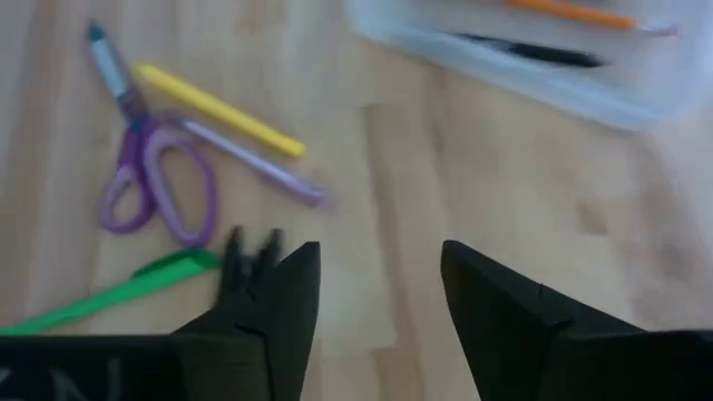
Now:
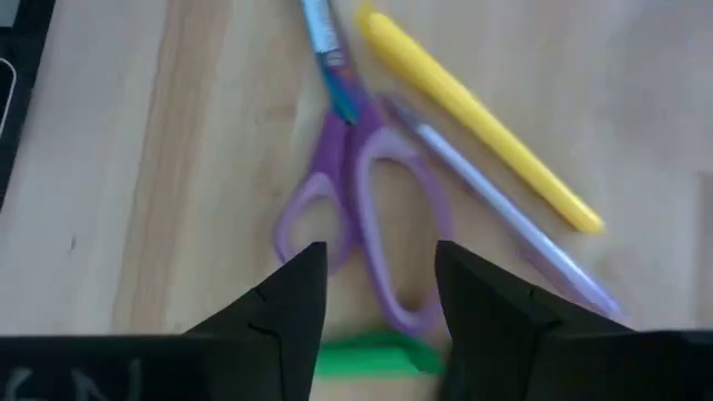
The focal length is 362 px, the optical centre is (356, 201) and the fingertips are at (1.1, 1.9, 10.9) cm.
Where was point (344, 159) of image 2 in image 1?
[137, 152]
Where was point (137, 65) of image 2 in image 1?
out of view
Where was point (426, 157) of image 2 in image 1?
[193, 140]
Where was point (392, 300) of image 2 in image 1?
[179, 229]
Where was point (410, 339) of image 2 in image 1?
[195, 249]
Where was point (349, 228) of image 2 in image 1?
[144, 195]
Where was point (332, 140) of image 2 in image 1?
[130, 144]
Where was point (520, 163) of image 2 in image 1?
[246, 126]
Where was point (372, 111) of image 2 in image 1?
[151, 121]
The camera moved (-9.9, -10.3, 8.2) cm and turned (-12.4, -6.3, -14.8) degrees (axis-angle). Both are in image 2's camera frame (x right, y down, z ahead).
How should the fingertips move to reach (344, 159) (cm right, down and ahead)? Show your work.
Same point in image 1: (137, 152)
Lens distortion: small
Corrected for the turn = (137, 152) rotated by (12.4, 6.3, 14.8) degrees = (205, 23)
Disparity in x = 205 − 344 = -139 px
Pixels from centre = 205 − 356 = -151 px
Depth = (focal length × move right − pixels from centre × move ahead) ÷ disparity = (362 × (-9.9) − (-151) × 8.2) ÷ (-139) = (-3583.8 − (-1238.2)) ÷ (-139) = -2345.6 ÷ (-139) = 16.9 cm
Right of the camera = (x − centre x) × depth ÷ focal length = (344 − 356) × 16.9 ÷ 362 = -0.6 cm
Down from the camera = (y − centre y) × depth ÷ focal length = (159 − 201) × 16.9 ÷ 362 = -2.0 cm
Offset = (right, down, depth) − fingertips = (-0.6, -2.0, 16.9) − (1.1, 1.9, 10.9) = (-1.7, -3.9, 6.0) cm
Would closing now pinch that exact spot? no
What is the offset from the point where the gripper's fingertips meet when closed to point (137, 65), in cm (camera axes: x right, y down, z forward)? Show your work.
Same point in image 1: out of view, so can't triangulate
Depth ≈ 19.0 cm
Right of the camera ≈ -11.6 cm
Down from the camera ≈ -7.3 cm
Offset = (right, down, depth) − fingertips = (-11.6, -7.3, 19.0) − (1.1, 1.9, 10.9) = (-12.7, -9.2, 8.1) cm
Would closing now pinch that exact spot? no
